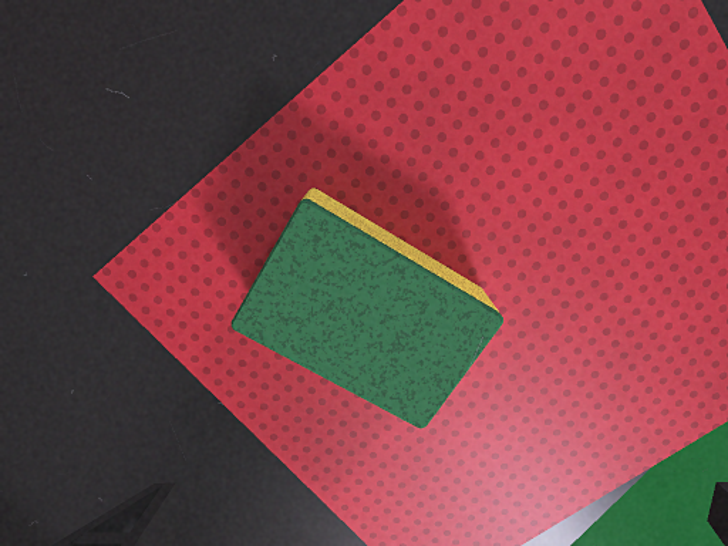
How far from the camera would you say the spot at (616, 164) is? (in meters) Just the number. 0.227
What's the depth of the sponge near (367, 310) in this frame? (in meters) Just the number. 0.205
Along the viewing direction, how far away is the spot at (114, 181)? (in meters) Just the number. 0.228
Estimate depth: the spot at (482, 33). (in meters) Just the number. 0.210
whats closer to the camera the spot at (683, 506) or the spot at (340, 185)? spot at (340, 185)
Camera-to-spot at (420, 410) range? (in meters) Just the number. 0.219
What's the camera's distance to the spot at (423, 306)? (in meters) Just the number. 0.205
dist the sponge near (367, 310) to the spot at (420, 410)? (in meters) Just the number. 0.053
